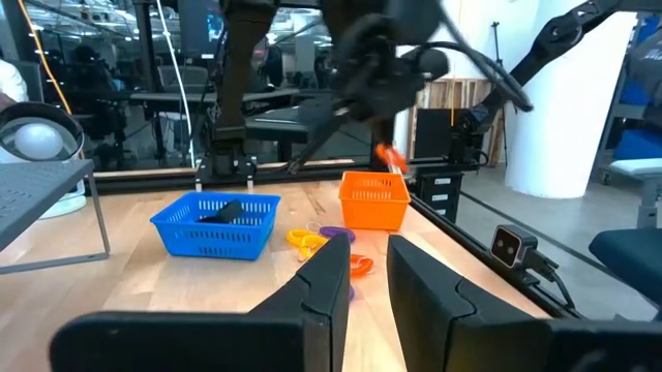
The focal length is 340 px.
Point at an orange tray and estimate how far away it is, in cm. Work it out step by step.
Pixel: (385, 203)
Opposite edges: (340, 199), (408, 202)
Size in pixels = √((408 - 340)² + (202 - 199)²) = 68 px
True size ≈ 10.6 cm
Distance = focal length × true size / size in pixels = 340 × 10.6 / 68 = 53.0 cm
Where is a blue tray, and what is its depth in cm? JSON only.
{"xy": [221, 241], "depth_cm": 43.0}
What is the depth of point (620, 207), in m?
2.30
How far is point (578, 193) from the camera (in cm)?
250.1
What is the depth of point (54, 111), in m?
0.55
